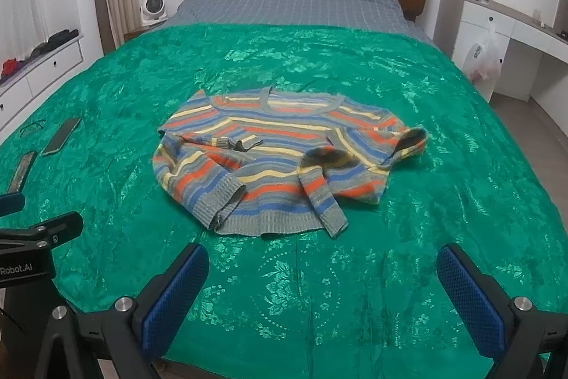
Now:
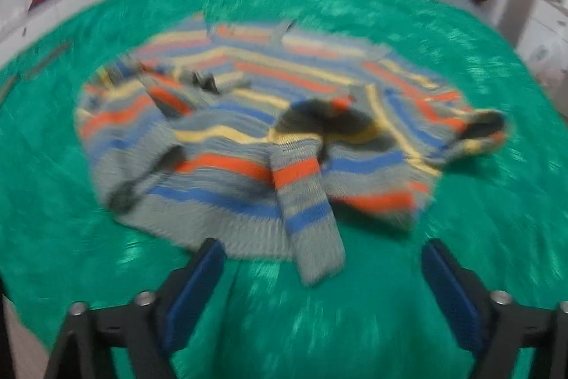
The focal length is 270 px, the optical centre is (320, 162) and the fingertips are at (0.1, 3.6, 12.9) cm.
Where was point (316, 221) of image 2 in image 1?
[330, 206]
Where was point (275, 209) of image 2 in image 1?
[307, 206]
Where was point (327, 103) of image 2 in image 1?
[322, 149]
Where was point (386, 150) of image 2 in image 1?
[355, 166]
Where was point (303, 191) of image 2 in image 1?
[320, 193]
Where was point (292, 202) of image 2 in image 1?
[317, 199]
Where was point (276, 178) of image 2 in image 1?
[306, 190]
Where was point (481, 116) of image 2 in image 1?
[409, 133]
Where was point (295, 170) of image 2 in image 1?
[315, 184]
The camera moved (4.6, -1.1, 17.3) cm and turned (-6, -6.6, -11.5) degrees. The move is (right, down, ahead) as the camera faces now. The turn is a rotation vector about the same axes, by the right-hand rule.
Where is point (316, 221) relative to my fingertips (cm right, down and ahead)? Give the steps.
Match in image 1: (330, 206)
Lens distortion: small
Corrected for the turn = (330, 206) rotated by (6, 6.6, 11.5) degrees = (355, 182)
Disparity in x = 355 - 316 = 39 px
Pixels from centre = 355 - 320 = 35 px
Depth = (focal length × move right - pixels from centre × move ahead) / disparity = (270 × 4.6 - 35 × 17.3) / 39 = (1242 - 605.5) / 39 = 636.5 / 39 = 16.3 cm
Right of the camera = (x - centre x) × depth / focal length = (316 - 320) × 16.3 / 270 = -0.2 cm
Down from the camera = (y - centre y) × depth / focal length = (221 - 162) × 16.3 / 270 = 3.6 cm
Offset = (right, down, depth) - fingertips = (-0.2, 3.6, 16.3) - (0.1, 3.6, 12.9) = (-0.3, 0.0, 3.4) cm
Would closing now pinch that exact spot? no
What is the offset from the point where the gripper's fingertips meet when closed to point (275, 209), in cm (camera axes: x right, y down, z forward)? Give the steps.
Match in image 1: (307, 206)
Lens distortion: small
Corrected for the turn = (307, 206) rotated by (6, 6.6, 11.5) degrees = (332, 177)
Disparity in x = 332 - 275 = 57 px
Pixels from centre = 332 - 320 = 12 px
Depth = (focal length × move right - pixels from centre × move ahead) / disparity = (270 × 4.6 - 12 × 17.3) / 57 = (1242 - 207.6) / 57 = 1034.4 / 57 = 18.1 cm
Right of the camera = (x - centre x) × depth / focal length = (275 - 320) × 18.1 / 270 = -3.0 cm
Down from the camera = (y - centre y) × depth / focal length = (209 - 162) × 18.1 / 270 = 3.2 cm
Offset = (right, down, depth) - fingertips = (-3.0, 3.2, 18.1) - (0.1, 3.6, 12.9) = (-3.1, -0.4, 5.2) cm
Would closing now pinch that exact spot? no
